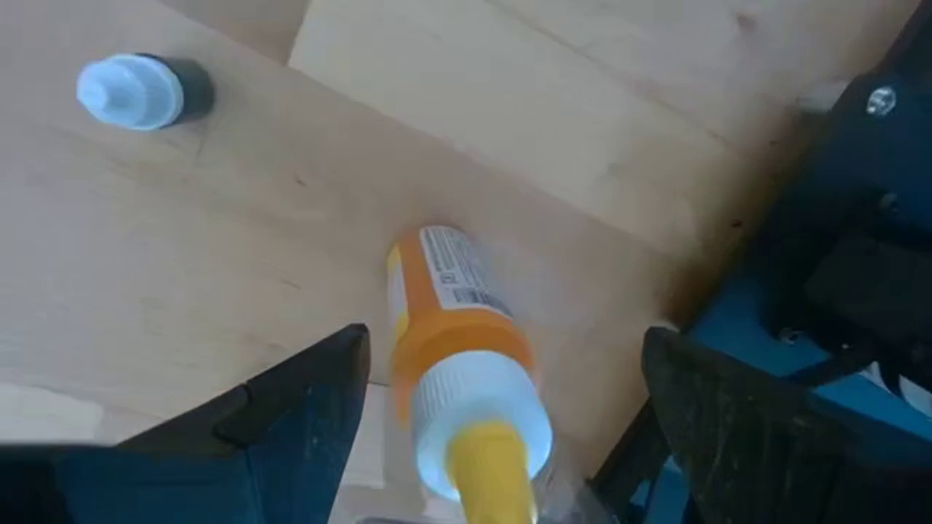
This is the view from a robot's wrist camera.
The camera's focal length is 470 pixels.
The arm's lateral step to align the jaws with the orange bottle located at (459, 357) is 11 mm to the left.
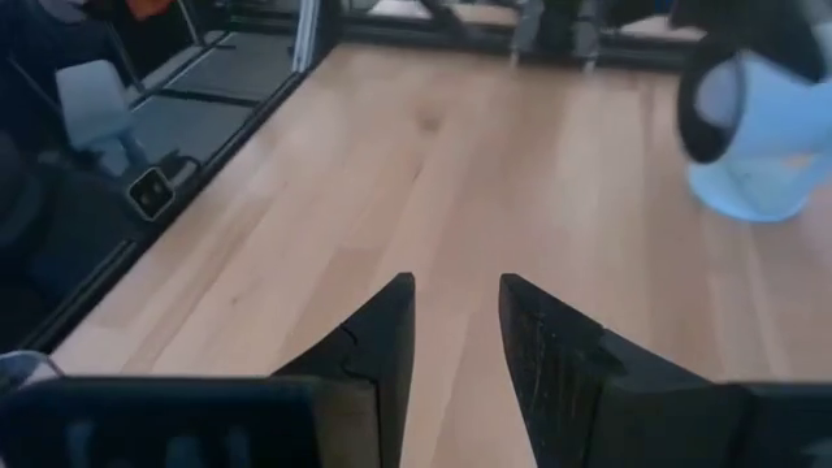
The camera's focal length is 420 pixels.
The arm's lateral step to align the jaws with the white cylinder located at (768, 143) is 276 mm to the right.
